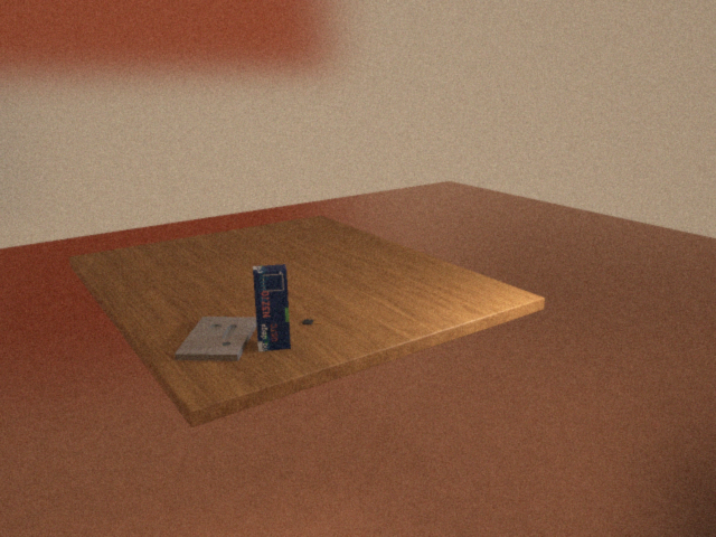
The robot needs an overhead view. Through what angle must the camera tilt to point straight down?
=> approx. 71°
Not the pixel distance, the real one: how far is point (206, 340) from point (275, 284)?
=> approx. 18.0 cm
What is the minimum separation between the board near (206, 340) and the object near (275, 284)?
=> approx. 2.0 cm
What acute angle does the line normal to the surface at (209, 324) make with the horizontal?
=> approx. 87°
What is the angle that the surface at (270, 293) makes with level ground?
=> approx. 90°
